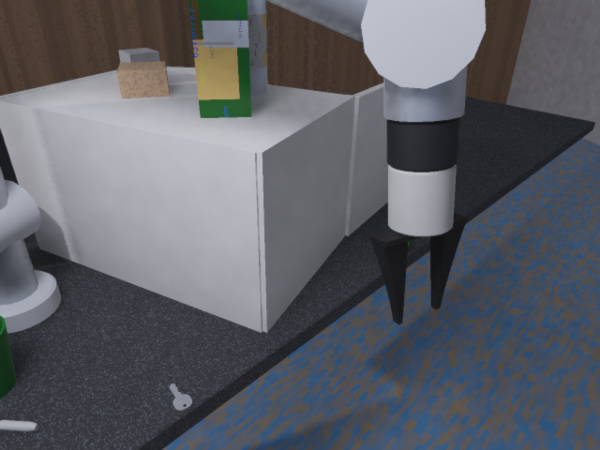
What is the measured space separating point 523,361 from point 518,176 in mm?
679

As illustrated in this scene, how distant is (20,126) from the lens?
0.66 m

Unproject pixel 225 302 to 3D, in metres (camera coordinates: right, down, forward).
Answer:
(-0.103, 0.107, 0.622)

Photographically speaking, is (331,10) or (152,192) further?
(152,192)

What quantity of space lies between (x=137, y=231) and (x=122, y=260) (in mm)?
78

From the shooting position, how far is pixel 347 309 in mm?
694

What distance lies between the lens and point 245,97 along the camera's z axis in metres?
0.59

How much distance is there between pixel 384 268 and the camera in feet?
1.30

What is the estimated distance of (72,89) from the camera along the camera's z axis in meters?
0.72

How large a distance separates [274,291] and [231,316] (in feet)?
0.26

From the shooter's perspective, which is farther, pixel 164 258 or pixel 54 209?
pixel 54 209

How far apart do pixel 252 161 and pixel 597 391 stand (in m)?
1.39

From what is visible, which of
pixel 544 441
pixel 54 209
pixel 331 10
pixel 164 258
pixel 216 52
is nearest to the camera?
pixel 331 10

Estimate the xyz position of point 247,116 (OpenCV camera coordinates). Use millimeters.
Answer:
(-71, -145, 600)

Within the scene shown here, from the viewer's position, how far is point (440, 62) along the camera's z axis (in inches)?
12.19

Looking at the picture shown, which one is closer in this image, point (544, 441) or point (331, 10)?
point (331, 10)

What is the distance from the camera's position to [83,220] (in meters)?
0.69

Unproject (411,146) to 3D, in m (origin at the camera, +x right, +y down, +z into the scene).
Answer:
(0.087, -0.061, 0.350)

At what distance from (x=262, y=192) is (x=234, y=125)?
11.6 centimetres

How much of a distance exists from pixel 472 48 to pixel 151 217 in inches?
18.12

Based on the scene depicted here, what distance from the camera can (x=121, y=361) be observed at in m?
0.57

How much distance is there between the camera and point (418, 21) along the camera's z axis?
0.30 m

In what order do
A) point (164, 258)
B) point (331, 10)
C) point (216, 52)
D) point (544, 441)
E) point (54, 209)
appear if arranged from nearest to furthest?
point (331, 10) → point (216, 52) → point (164, 258) → point (54, 209) → point (544, 441)
